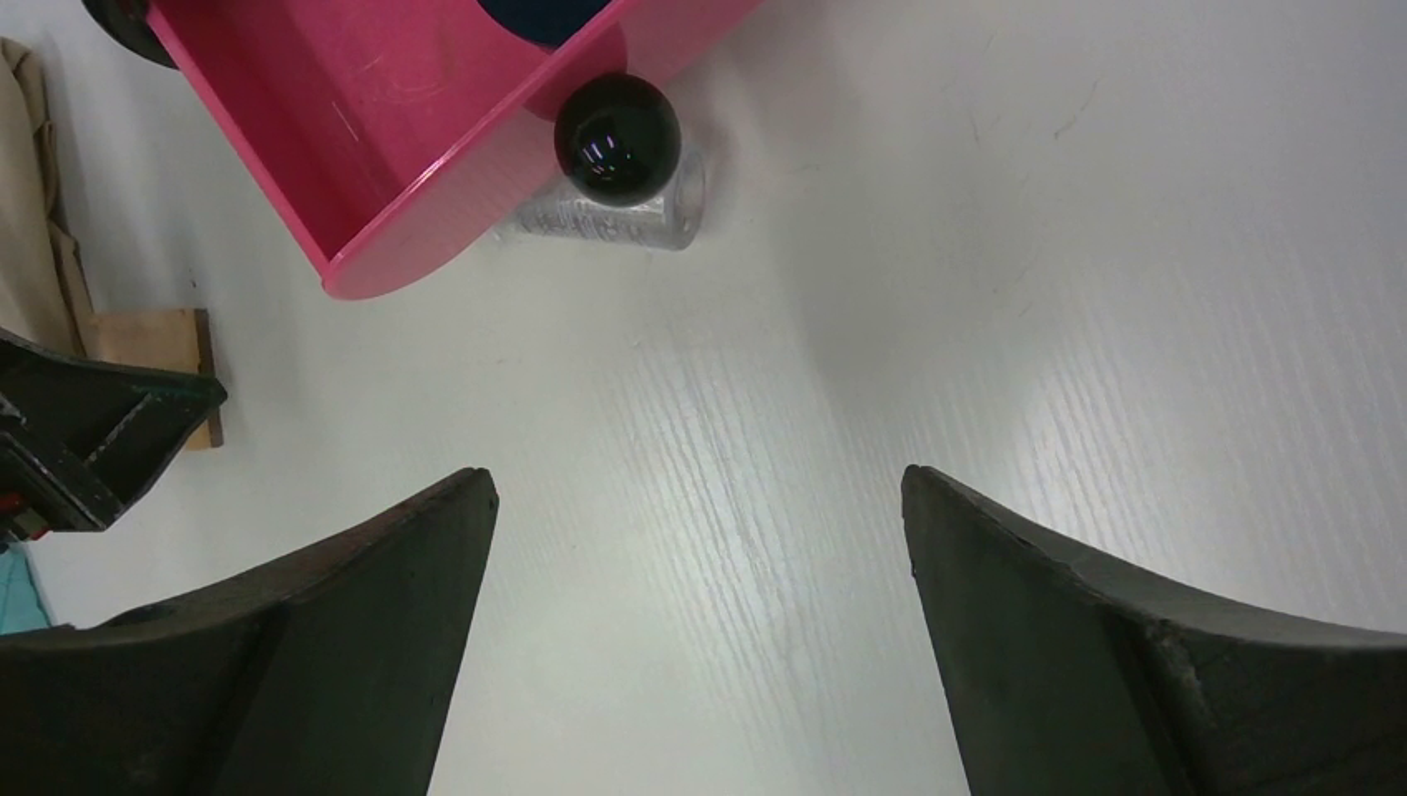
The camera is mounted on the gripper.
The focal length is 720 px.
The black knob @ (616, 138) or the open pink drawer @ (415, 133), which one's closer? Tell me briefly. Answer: Should be the black knob.
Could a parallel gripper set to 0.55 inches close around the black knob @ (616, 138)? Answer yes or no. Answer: No
